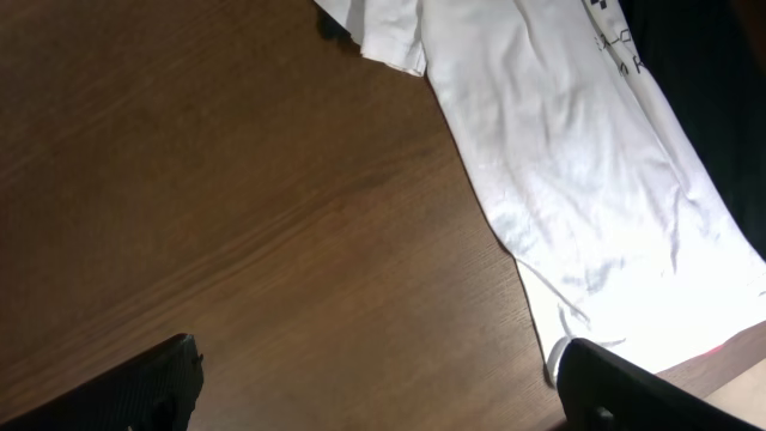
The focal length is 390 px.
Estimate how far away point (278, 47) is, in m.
0.343
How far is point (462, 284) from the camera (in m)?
0.375
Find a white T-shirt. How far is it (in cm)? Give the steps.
Location: (642, 268)
Endpoints: (479, 198), (657, 86)
Size in the image = √((657 - 479)² + (198 - 86)²) = 210 px
Physical size ≈ 19.6 cm
Depth = focal length × physical size / size in the image = 390 × 19.6 / 210 = 36.4 cm
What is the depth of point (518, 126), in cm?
35.6
